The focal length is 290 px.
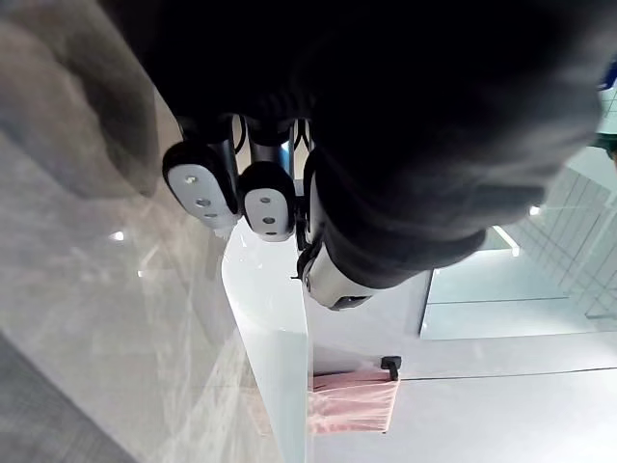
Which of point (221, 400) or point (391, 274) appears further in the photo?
point (221, 400)

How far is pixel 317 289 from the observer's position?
108 mm

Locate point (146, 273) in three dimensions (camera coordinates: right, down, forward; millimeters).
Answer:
(-65, 12, 112)

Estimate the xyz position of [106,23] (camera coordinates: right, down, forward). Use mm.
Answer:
(-62, -65, 85)

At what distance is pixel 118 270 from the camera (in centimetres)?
9.8

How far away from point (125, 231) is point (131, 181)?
0.018 m

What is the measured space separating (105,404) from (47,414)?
0.83 inches

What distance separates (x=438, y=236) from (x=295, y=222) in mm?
64

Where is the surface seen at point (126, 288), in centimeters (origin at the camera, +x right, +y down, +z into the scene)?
(-6.7, 1.6, 10.2)

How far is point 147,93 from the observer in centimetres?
10.6

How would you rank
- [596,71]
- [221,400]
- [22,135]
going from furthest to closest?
[221,400] > [22,135] > [596,71]

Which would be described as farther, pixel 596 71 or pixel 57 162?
pixel 57 162

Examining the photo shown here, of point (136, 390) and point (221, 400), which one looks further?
point (221, 400)

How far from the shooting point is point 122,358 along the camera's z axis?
102 millimetres

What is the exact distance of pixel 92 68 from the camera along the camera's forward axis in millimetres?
83

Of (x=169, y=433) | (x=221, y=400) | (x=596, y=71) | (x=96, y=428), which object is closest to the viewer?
(x=596, y=71)

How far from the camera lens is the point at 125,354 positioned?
102 millimetres

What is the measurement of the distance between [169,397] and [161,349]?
0.022m

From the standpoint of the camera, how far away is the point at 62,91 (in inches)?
2.99

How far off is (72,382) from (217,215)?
0.221 ft

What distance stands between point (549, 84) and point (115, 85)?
0.113 metres

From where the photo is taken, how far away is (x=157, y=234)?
117 millimetres

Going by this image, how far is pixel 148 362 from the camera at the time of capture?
0.112 meters
